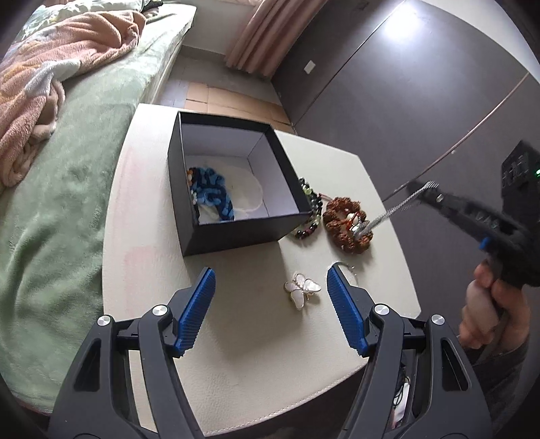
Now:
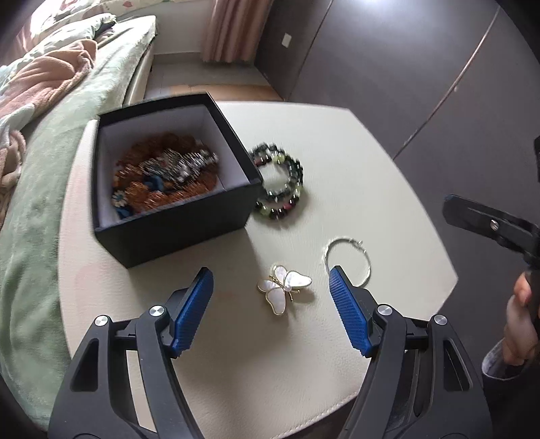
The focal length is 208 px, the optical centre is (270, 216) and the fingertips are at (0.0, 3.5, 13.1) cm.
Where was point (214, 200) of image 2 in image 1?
[270, 220]
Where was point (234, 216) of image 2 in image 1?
[276, 233]
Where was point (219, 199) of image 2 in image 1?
[274, 220]
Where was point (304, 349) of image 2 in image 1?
[311, 338]
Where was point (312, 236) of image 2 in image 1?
[323, 256]
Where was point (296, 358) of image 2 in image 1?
[305, 344]
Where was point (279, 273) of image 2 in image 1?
[299, 279]
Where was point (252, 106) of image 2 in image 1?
[283, 136]
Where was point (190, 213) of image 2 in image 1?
[249, 226]
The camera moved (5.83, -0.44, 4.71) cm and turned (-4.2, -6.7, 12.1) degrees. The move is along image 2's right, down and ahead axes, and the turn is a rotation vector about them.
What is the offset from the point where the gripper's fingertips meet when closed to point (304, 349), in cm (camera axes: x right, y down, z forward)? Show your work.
Match in image 1: (311, 338)
Lens distortion: too large to triangulate
Depth ≈ 13.1 cm
Right of the camera ≈ 2.6 cm
Down from the camera ≈ 9.9 cm
From the fingertips = (right, down, depth) − fingertips = (2.6, 9.9, 13.1) − (0.0, 3.5, 13.1) = (2.6, 6.4, 0.0) cm
Between the fingers? no
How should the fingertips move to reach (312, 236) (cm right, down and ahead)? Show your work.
Match in image 1: (323, 256)
Lens distortion: small
Without the rotation = (323, 256) rotated by (4.2, 6.7, -12.1) degrees = (355, 227)
Shift in x = 355 − 312 = 43 px
Pixels from centre = 355 − 270 = 85 px
Depth = (focal length × move right − pixels from centre × move ahead) ÷ shift = (208 × 5.83 − 85 × 4.71) ÷ 43 = (1212.64 − 400.35) ÷ 43 = 812.29 ÷ 43 = 18.9 cm
Right of the camera = (x − centre x) × depth ÷ focal length = (312 − 270) × 18.9 ÷ 208 = 3.8 cm
Down from the camera = (y − centre y) × depth ÷ focal length = (236 − 216) × 18.9 ÷ 208 = 1.8 cm
From the fingertips = (right, down, depth) − fingertips = (3.8, 1.8, 18.9) − (0.0, 3.5, 13.1) = (3.8, -1.7, 5.8) cm
Between the fingers? no
